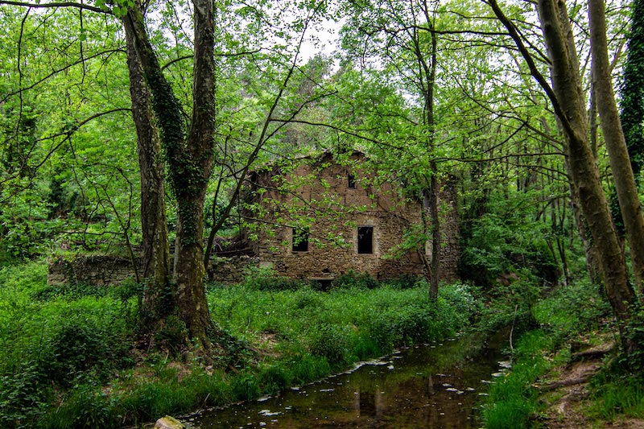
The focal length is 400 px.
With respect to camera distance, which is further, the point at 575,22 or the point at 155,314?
the point at 575,22

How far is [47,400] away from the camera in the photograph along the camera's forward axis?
4.95m

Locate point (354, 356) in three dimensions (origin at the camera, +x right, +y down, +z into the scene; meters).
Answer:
(0.69, 3.00, 8.52)

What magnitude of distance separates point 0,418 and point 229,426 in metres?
2.50

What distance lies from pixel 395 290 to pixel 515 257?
8976 millimetres

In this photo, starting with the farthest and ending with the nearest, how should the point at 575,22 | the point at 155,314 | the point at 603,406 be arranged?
the point at 575,22 → the point at 155,314 → the point at 603,406

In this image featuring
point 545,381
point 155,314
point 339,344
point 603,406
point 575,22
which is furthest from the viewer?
point 575,22

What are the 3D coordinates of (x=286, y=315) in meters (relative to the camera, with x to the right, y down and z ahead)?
(-0.89, 2.53, 10.11)

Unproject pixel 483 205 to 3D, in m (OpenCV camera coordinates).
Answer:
(8.65, -0.47, 21.70)

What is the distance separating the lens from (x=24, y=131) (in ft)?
26.1

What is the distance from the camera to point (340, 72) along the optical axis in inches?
618

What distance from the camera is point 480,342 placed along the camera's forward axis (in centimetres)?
1047

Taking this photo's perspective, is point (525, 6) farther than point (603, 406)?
Yes

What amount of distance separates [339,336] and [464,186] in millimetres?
15529

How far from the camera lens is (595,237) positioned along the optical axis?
482cm

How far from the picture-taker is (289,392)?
21.8 ft

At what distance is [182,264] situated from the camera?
6.88 meters

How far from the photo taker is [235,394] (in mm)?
6172

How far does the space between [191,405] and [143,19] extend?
21.2 ft

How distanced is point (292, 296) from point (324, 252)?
21.1ft

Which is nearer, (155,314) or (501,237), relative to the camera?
(155,314)

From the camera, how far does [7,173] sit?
7383 mm

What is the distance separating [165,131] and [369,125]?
14.0 ft
